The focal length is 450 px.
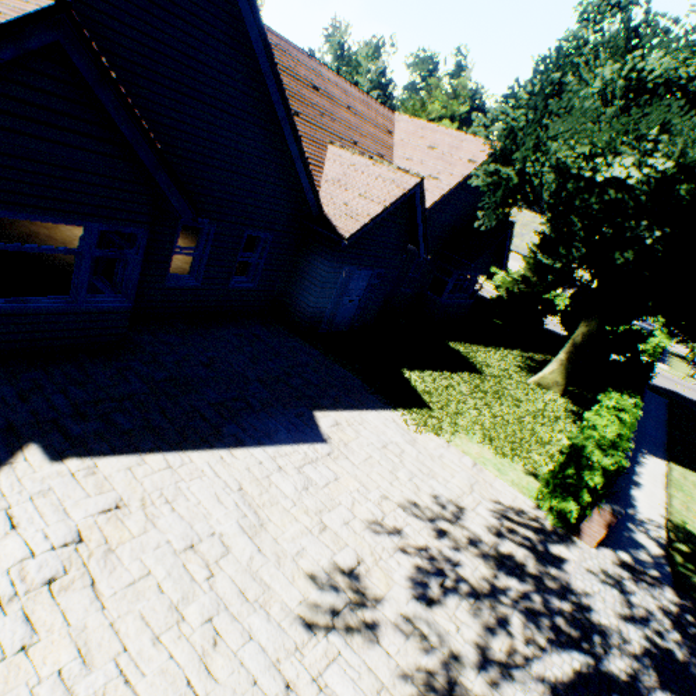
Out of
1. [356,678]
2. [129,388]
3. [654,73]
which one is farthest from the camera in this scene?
[654,73]

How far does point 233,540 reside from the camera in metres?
5.86

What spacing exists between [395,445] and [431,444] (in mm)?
1180

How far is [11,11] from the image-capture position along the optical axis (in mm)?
5081

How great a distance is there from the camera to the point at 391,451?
31.5ft

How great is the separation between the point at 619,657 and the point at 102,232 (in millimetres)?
11451

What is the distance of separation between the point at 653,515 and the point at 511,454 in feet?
12.1

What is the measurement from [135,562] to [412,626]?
3617 mm

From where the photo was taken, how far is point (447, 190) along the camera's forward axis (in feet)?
58.4

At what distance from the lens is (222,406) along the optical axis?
8557 millimetres

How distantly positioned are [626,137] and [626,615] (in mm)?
10670

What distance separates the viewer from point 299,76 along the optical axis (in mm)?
15211

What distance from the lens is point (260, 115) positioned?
398 inches

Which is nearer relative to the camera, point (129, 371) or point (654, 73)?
point (129, 371)

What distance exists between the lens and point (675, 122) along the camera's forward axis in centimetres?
1204

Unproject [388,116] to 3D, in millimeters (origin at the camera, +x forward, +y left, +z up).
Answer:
(21018, -1740, 10581)

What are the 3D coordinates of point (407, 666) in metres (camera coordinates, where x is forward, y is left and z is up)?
(5.32, -0.70, -3.82)

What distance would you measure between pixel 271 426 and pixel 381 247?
8.27m

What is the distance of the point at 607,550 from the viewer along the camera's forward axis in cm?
936

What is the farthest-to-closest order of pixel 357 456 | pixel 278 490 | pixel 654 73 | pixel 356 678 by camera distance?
pixel 654 73, pixel 357 456, pixel 278 490, pixel 356 678

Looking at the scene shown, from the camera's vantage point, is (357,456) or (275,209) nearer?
(357,456)

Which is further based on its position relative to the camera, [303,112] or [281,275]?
[303,112]

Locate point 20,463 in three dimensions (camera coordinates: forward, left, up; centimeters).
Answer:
(552, 435, -153)
